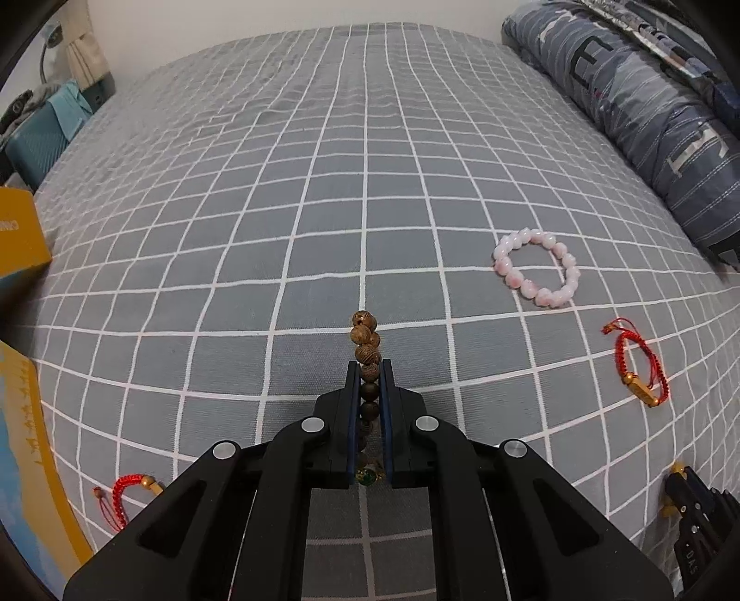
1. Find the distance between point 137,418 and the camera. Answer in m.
Approx. 0.117 meters
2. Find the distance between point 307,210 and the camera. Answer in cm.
Approx. 20.3 centimeters
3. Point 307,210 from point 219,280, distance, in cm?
Approx. 8.4 centimeters
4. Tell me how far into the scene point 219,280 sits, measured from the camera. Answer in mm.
Approx. 169 millimeters
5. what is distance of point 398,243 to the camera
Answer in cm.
Approx. 18.5 centimeters
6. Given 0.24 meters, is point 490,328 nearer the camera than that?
Yes
